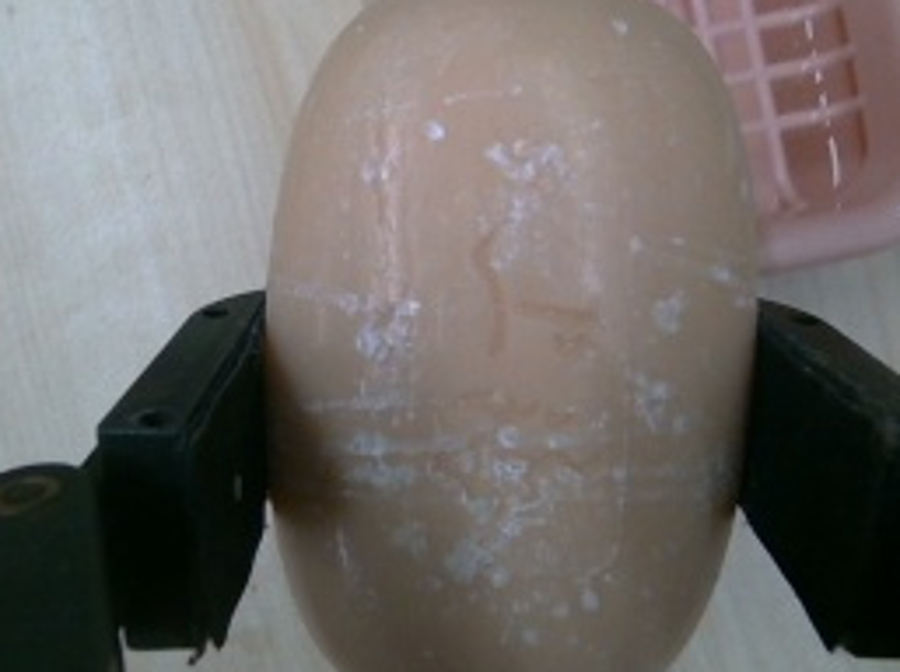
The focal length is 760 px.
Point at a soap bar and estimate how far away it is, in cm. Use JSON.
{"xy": [509, 341], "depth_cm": 7.1}
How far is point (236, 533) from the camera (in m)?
0.076
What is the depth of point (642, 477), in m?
0.074
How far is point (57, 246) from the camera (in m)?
0.160
